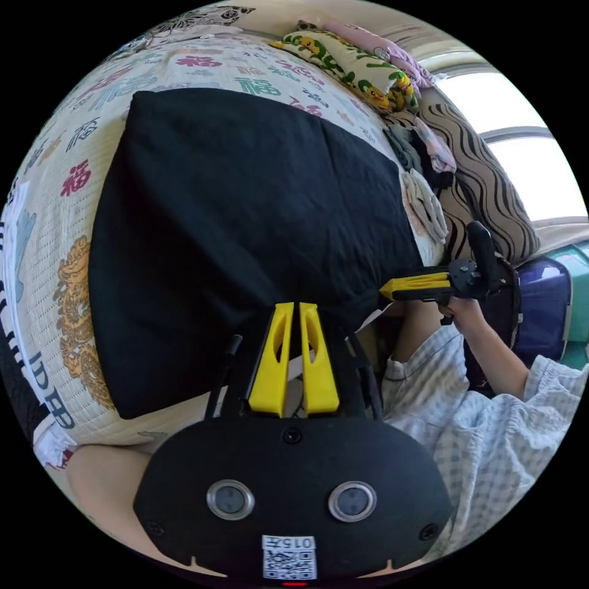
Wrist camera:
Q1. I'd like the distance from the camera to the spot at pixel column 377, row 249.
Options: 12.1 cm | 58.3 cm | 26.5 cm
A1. 26.5 cm

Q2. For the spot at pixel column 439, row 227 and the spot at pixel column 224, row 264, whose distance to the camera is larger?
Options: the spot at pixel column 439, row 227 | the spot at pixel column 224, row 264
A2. the spot at pixel column 439, row 227

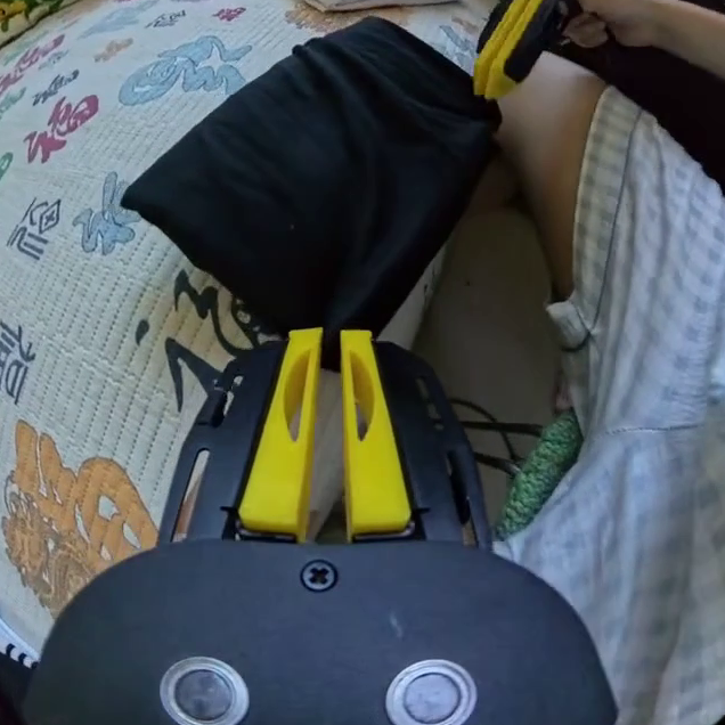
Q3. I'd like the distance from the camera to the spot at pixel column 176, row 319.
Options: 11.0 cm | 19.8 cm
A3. 19.8 cm

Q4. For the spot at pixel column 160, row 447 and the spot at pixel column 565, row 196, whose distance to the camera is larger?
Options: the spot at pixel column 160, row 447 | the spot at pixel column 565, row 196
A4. the spot at pixel column 565, row 196

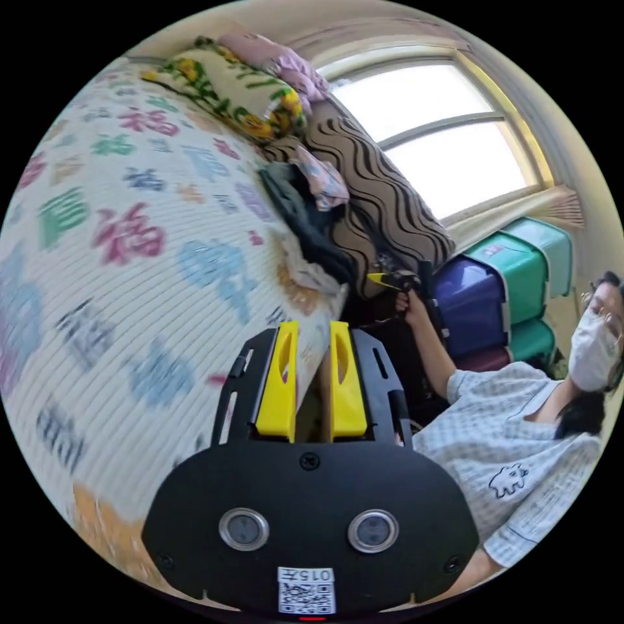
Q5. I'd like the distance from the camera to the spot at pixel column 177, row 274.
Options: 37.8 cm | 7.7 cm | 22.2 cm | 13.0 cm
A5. 22.2 cm

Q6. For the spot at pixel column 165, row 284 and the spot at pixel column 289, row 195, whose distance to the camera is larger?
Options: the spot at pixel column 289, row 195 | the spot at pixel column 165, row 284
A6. the spot at pixel column 289, row 195

